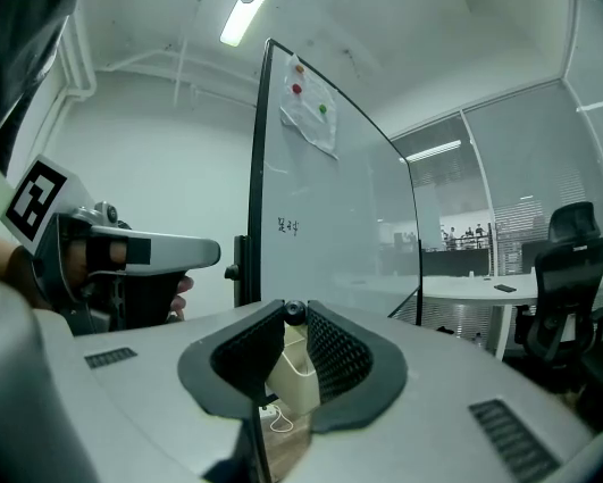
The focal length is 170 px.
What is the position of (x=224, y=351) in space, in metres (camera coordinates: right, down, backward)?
(-0.032, 0.047, -0.063)

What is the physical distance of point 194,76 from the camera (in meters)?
1.483

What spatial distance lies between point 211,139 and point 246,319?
2569mm

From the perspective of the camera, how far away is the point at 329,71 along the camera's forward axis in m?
1.854

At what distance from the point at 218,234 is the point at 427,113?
9.141ft

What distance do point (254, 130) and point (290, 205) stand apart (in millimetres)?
163

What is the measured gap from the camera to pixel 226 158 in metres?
2.031

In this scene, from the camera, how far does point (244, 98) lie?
2146 mm

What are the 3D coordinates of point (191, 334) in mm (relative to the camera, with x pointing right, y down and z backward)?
(-49, 43, -66)

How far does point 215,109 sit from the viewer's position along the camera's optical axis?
190.5cm

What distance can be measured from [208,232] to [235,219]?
1.259 feet

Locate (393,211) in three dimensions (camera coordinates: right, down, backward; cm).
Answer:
(44.6, -13.6, -76.5)

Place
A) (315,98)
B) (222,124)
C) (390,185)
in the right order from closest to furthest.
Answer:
1. (315,98)
2. (390,185)
3. (222,124)

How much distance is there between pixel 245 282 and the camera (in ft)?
0.815

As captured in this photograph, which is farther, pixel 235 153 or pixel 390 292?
pixel 235 153

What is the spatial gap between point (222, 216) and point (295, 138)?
191.4 cm

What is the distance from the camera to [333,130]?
44.9 centimetres

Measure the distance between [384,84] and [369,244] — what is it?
2.516m

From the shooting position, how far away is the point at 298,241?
1.101 ft

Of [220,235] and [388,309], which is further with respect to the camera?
[220,235]

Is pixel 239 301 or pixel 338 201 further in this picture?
pixel 338 201

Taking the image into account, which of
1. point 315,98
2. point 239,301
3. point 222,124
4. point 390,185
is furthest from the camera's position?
point 222,124

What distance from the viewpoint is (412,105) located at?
1.416 meters
